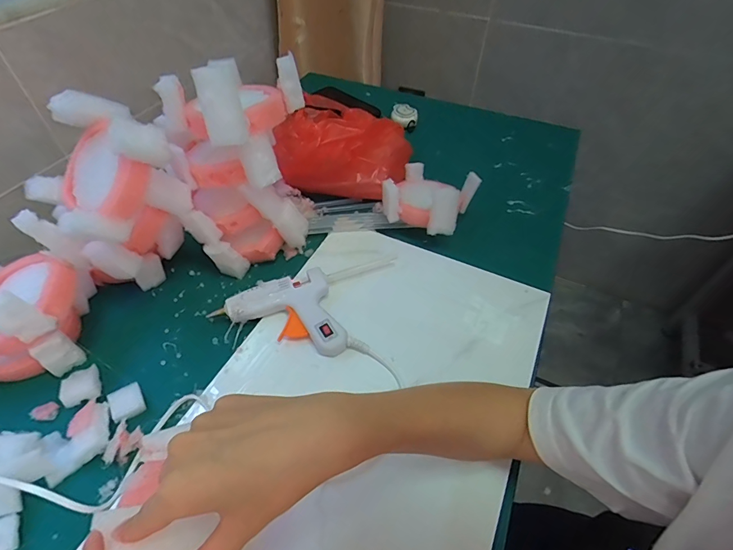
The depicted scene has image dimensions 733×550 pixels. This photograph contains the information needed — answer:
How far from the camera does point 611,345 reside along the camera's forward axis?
1.303 m

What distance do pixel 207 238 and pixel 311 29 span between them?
740 millimetres

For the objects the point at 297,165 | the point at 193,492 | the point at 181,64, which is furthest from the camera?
the point at 181,64

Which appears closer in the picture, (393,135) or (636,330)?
(393,135)

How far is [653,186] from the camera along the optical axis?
3.632ft

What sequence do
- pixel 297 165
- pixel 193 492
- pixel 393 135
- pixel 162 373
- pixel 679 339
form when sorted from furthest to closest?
pixel 679 339 > pixel 393 135 > pixel 297 165 > pixel 162 373 > pixel 193 492

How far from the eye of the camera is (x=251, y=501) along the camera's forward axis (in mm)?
190

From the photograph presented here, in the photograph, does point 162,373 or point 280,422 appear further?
point 162,373

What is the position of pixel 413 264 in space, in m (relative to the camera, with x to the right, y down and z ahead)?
(0.060, -0.014, 0.504)

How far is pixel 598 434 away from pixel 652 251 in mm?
1247

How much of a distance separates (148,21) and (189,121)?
0.386 metres

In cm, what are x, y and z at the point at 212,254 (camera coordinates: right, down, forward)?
(-18.4, -2.4, 47.0)

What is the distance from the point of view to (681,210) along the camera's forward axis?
1.178 m

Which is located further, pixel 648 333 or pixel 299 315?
pixel 648 333

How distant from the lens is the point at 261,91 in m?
0.435

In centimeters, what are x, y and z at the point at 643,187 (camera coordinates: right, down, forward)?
(79.2, -25.0, 112.6)

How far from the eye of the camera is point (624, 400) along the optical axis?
265 mm

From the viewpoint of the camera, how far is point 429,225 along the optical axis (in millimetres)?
518

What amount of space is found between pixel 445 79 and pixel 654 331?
3.509ft

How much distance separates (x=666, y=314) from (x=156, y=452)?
5.538 feet

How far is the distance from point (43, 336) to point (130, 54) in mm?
494

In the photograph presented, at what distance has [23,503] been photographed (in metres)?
0.332

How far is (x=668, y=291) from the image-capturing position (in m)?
1.359
